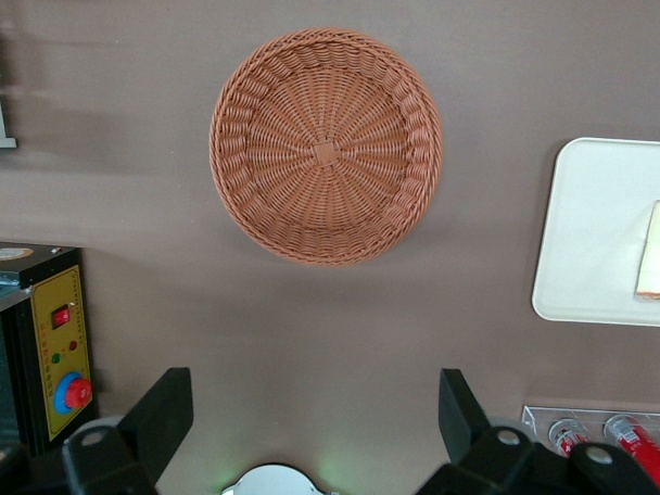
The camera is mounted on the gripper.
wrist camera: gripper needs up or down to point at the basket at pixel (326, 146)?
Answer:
up
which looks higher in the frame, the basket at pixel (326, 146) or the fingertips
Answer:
the basket at pixel (326, 146)
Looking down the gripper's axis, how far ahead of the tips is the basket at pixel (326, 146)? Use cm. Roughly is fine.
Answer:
around 43 centimetres
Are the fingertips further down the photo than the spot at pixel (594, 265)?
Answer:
yes
